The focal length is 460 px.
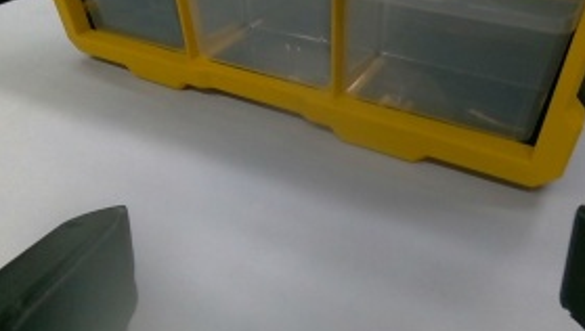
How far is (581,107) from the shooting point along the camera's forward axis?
8.34 inches

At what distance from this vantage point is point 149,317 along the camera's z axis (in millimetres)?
196

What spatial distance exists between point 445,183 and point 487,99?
0.166 ft

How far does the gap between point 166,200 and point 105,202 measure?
3.5cm

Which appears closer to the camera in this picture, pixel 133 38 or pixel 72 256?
pixel 72 256

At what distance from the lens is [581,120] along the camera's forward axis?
212 mm

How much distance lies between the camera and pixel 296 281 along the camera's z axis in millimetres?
207

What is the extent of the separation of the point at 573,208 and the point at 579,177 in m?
0.030

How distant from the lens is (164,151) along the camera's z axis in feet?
0.965

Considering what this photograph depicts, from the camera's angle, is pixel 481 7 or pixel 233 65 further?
pixel 233 65

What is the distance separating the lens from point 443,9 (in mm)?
215

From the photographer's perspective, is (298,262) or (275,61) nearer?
(298,262)

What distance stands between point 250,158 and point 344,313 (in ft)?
0.407

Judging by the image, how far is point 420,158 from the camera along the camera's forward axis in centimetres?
26.7

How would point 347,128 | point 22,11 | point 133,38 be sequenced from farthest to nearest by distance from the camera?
1. point 22,11
2. point 133,38
3. point 347,128

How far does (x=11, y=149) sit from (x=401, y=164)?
0.252 metres

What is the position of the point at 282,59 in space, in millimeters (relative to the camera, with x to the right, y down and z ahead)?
(-7, -70, 307)

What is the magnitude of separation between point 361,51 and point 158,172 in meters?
0.141

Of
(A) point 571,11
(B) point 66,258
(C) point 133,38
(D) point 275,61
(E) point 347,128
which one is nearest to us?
(B) point 66,258

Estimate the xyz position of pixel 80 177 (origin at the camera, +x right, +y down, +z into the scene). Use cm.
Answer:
(-12.7, 0.7, 27.8)

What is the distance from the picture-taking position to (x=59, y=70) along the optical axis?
395 mm

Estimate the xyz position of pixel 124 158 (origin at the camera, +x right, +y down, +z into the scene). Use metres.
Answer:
(-0.105, -0.004, 0.291)

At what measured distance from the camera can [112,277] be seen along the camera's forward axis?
8.3 centimetres
